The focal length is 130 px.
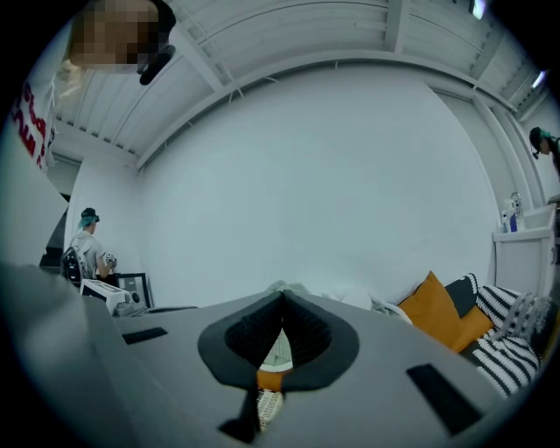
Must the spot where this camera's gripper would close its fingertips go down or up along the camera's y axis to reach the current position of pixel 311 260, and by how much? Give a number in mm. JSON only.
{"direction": "down", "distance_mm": 125}

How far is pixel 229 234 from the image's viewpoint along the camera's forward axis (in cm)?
83.7

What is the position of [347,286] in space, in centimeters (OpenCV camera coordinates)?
(33.9, 30.7, 59.8)

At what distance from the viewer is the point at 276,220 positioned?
0.758 meters

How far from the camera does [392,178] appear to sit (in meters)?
0.598

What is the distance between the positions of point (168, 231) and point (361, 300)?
5.253 feet

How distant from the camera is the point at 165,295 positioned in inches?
38.64

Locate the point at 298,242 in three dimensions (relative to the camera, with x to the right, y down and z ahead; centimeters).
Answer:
(9.4, 8.8, 70.4)

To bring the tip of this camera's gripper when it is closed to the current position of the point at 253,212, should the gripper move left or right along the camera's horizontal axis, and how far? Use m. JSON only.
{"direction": "left", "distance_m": 0.169}

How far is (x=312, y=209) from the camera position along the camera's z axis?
708 mm

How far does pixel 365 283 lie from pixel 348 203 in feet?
1.416

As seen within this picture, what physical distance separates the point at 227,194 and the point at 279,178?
1.304 feet

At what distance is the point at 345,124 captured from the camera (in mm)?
712

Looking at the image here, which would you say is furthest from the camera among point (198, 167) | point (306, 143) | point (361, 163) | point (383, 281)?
point (198, 167)

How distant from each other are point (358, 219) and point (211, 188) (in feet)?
3.418

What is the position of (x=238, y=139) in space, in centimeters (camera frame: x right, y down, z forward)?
(-35.6, -72.3, 94.6)

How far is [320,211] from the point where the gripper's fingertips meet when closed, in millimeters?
644

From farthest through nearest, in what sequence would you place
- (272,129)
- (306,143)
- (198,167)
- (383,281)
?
1. (198,167)
2. (272,129)
3. (306,143)
4. (383,281)

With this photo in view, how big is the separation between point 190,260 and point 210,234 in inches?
11.98

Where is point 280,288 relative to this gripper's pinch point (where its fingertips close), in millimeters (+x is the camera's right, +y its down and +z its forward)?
(2, 243, 490)

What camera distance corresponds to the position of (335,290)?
599 millimetres

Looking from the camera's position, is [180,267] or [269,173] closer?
[269,173]

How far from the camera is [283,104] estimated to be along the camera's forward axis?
0.877 meters

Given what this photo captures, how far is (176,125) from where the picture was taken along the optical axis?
112.5 cm

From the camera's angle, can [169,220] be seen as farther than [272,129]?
Yes

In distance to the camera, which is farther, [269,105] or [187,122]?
[187,122]

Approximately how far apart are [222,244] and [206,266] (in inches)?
8.72
